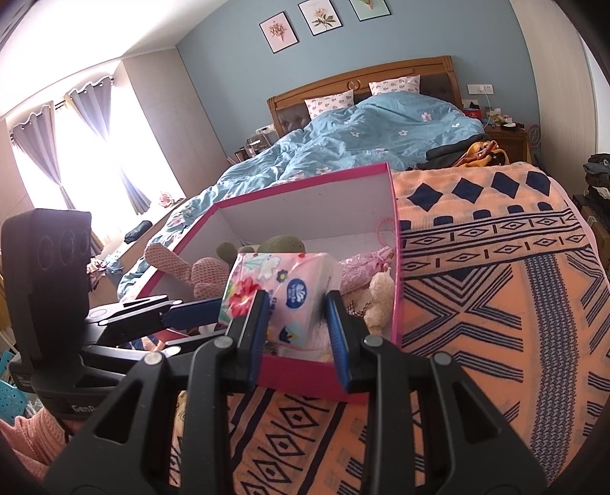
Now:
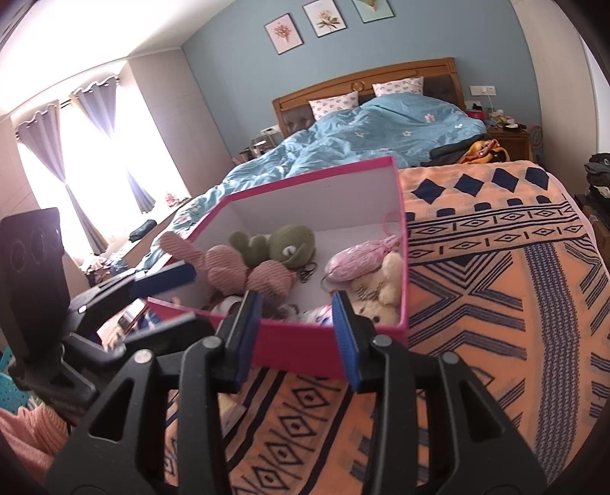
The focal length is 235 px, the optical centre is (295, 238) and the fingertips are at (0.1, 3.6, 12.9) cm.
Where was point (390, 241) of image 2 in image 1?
[384, 253]
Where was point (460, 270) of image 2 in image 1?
[457, 285]
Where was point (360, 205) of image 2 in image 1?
[354, 213]
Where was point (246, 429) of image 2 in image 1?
[235, 444]
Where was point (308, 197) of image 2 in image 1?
[301, 203]
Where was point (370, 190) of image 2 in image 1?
[363, 197]
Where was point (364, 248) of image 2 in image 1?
[355, 261]
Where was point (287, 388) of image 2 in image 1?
[275, 406]
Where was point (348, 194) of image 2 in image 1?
[340, 201]
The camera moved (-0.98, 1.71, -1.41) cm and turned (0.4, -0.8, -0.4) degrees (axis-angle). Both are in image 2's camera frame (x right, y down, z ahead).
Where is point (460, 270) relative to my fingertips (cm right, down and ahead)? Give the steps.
In image 1: (457, 285)
Lens distortion: too large to triangulate
Depth ≈ 22.0 cm
Right of the camera ≈ 19.0 cm
Down from the camera ≈ 3.7 cm
From the fingertips = (right, down, depth) - fingertips = (19.0, 3.7, 22.0) - (0.1, 3.6, 12.9) = (18.9, 0.1, 9.1) cm
Between the fingers? no
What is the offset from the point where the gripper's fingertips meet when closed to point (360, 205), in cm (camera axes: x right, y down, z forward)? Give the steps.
In image 1: (354, 213)
Lens distortion: too large to triangulate
Depth ≈ 33.6 cm
Right of the camera ≈ 9.6 cm
Down from the camera ≈ -4.9 cm
From the fingertips = (right, down, depth) - fingertips = (9.6, -4.9, 33.6) - (0.1, 3.6, 12.9) = (9.5, -8.5, 20.7) cm
Between the fingers? no
